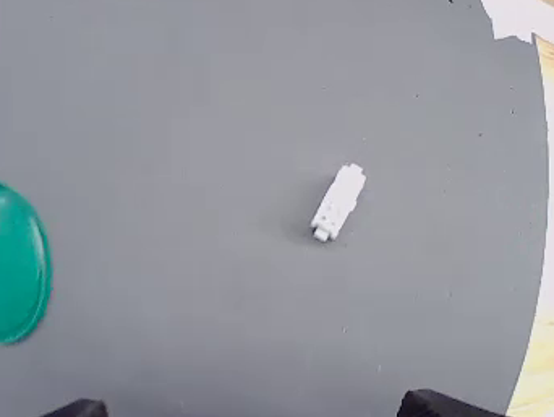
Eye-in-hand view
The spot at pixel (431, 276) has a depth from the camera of 7 inches.
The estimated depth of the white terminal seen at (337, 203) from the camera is 7 inches.
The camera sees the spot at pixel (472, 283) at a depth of 7 inches.
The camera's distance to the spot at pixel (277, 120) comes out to 8 inches.
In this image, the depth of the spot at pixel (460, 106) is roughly 8 inches.
